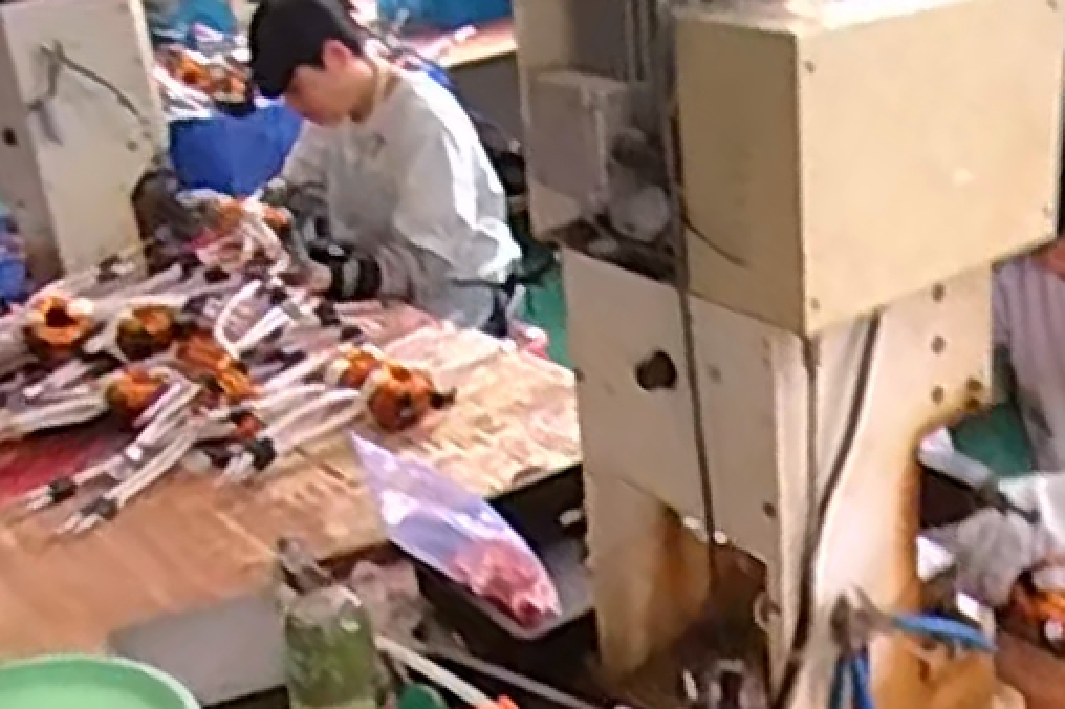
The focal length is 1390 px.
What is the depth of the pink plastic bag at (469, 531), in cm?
134.6
